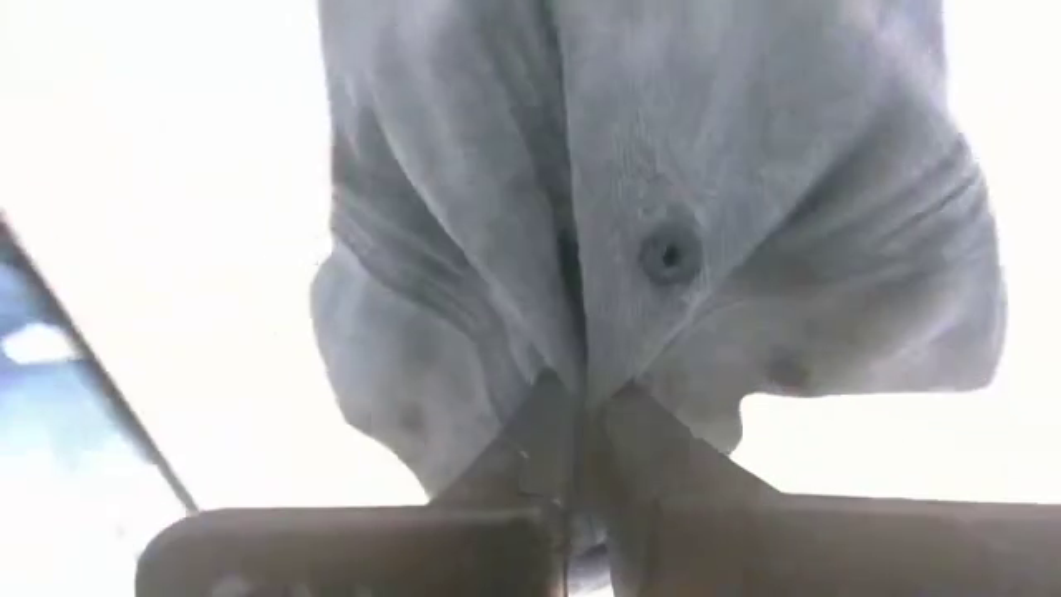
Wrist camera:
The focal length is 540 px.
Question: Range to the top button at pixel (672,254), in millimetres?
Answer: 103 mm

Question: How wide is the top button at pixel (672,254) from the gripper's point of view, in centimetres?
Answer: 1.2 cm

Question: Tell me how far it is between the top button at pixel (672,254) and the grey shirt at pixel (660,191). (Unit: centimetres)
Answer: 1.2 cm

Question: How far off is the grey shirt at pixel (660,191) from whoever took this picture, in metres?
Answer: 0.103 m

